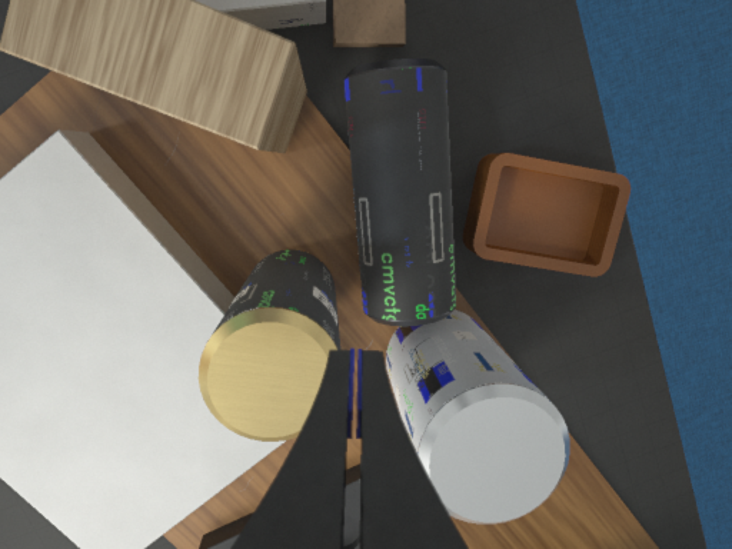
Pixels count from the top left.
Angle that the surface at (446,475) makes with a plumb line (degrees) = 90
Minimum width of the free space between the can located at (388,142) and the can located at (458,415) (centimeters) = 0.5
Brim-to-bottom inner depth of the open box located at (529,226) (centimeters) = 1.8
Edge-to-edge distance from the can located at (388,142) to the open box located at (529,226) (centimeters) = 1.3
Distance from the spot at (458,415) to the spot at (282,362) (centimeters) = 7.6
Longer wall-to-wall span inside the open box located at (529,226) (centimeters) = 7.1
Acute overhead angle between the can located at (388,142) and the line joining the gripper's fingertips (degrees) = 84
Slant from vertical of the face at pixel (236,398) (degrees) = 90
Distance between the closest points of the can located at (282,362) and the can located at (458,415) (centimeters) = 4.2
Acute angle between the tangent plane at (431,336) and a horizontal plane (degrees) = 90
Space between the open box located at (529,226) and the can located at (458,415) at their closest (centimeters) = 3.7
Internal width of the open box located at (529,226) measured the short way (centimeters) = 4.7
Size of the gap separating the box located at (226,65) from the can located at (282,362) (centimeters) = 5.5
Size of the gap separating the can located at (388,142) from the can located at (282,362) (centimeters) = 1.5
